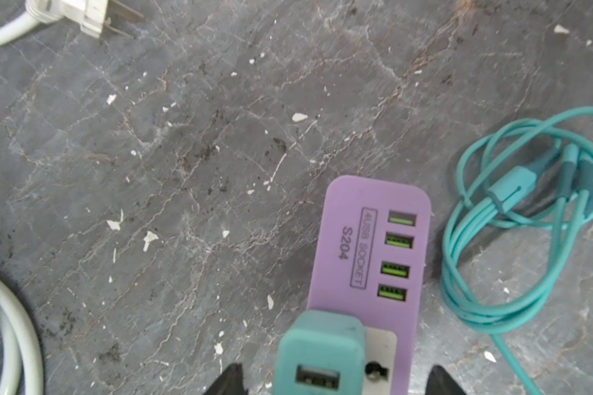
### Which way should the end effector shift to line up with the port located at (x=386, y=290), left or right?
Easy: right.

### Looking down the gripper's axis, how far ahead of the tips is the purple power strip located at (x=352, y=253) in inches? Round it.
1 in.

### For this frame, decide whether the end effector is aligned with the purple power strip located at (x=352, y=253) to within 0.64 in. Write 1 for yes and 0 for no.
0

